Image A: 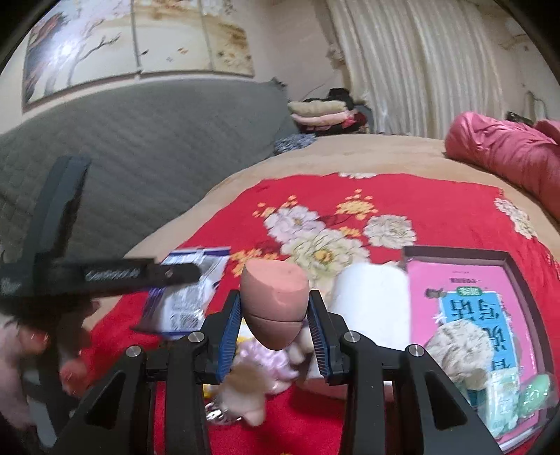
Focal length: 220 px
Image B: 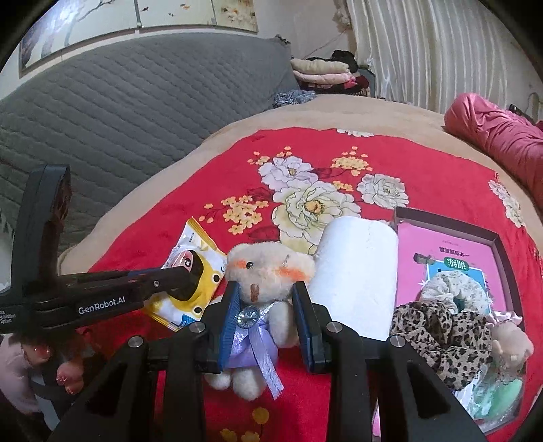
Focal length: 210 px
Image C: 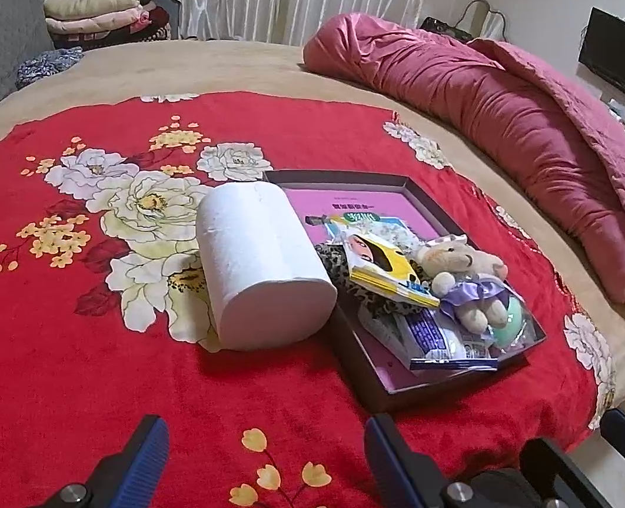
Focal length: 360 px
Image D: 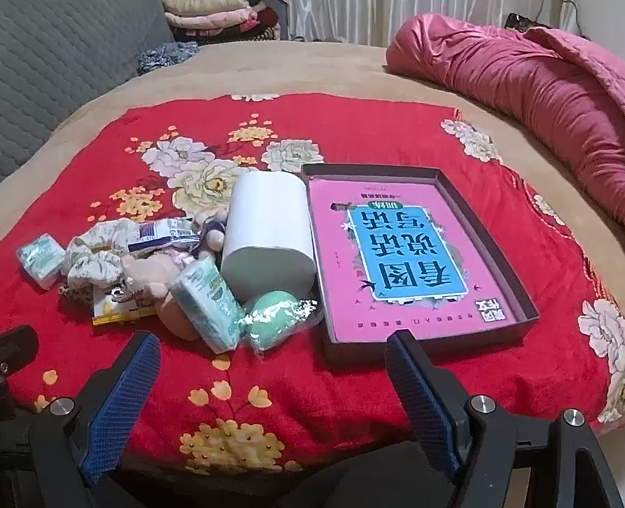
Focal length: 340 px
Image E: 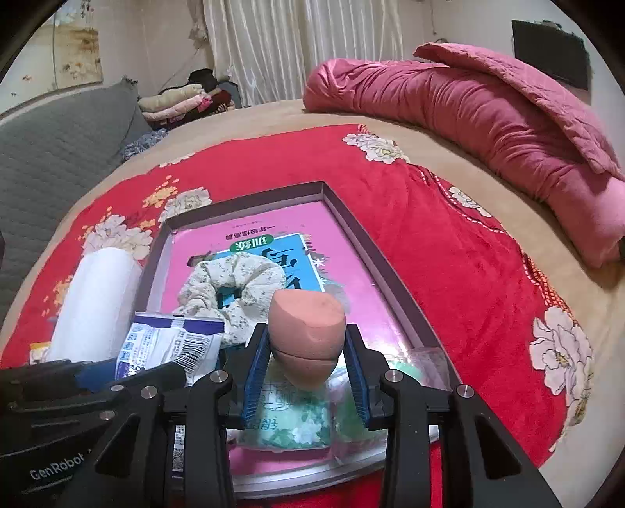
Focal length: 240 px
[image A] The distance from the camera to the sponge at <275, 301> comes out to 0.101 metres.
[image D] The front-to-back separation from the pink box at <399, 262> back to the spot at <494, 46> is 0.488 metres.
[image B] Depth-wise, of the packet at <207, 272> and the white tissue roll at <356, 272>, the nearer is the white tissue roll.
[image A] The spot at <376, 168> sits 0.713 metres from the camera.
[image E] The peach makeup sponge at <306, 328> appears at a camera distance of 0.102 metres.
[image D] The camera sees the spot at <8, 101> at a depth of 0.542 metres.
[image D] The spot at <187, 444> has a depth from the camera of 0.243 metres.
